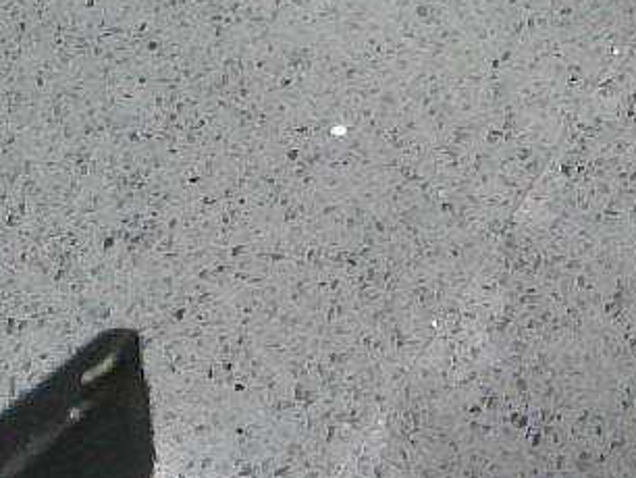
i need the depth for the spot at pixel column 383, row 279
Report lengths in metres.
About 0.269 metres.

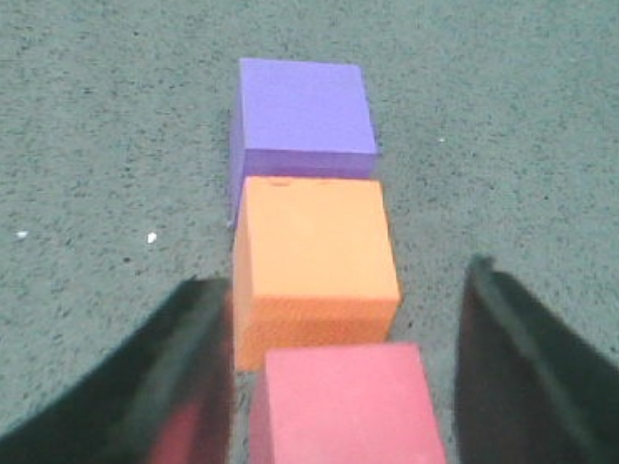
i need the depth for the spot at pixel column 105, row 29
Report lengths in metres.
About 0.473 metres.

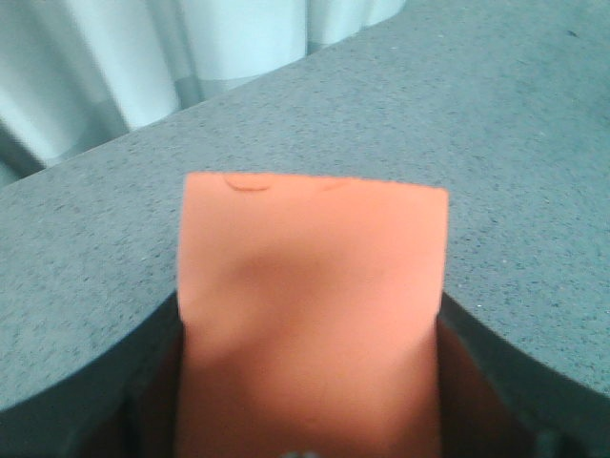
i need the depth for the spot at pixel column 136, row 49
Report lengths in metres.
About 0.362 metres.

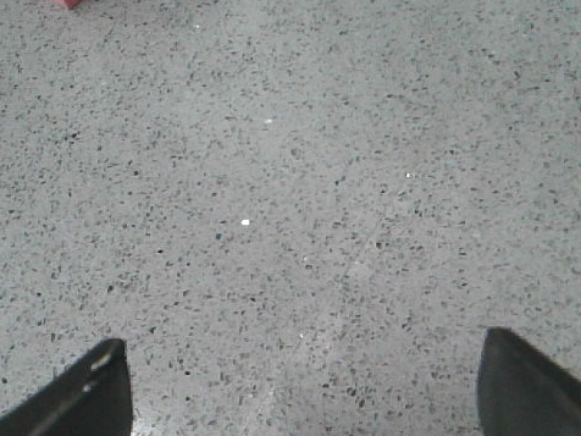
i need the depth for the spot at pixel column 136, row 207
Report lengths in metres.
About 0.300 metres.

